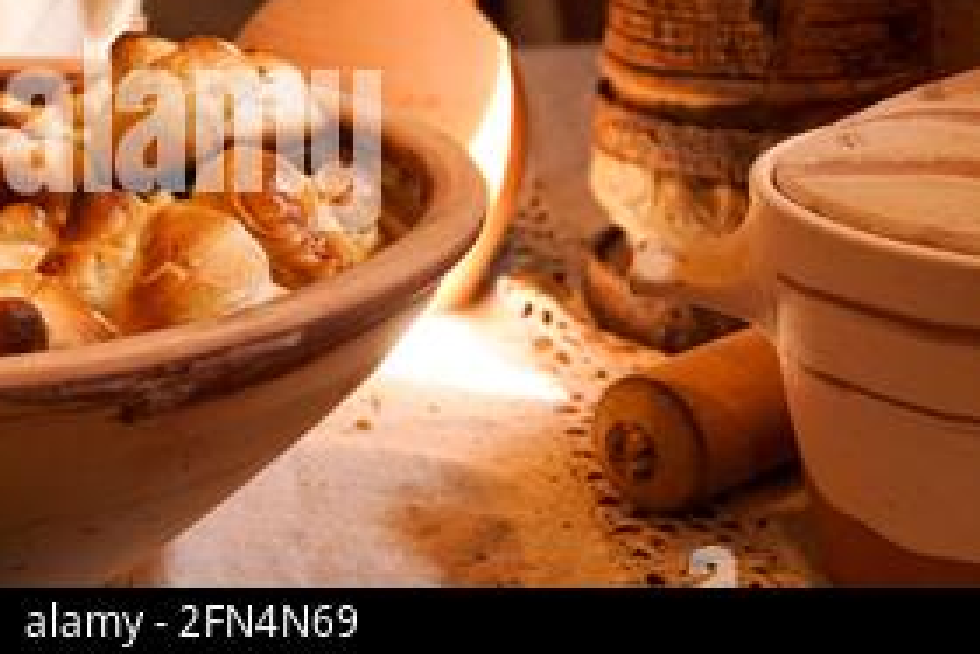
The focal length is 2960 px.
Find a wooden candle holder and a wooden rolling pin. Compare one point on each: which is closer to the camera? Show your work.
Wooden candle holder: at (743, 47), depth ≈ 117.8 cm
Wooden rolling pin: at (694, 424), depth ≈ 105.6 cm
Depths: 105.6 < 117.8
Closer to the camera: wooden rolling pin
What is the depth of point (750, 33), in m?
1.175
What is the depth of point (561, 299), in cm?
127.9
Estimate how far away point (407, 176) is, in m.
0.991
